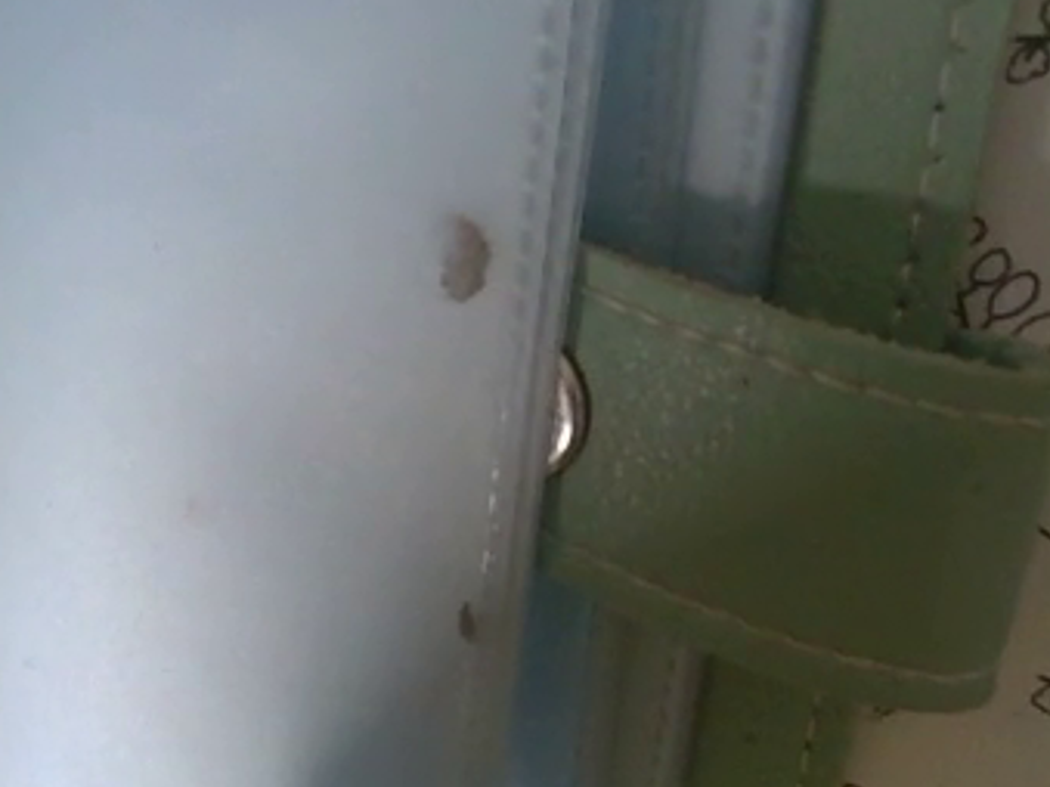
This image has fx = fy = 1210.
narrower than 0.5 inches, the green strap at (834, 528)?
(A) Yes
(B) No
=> (B)
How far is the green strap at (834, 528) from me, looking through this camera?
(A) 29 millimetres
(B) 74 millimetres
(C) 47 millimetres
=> (B)
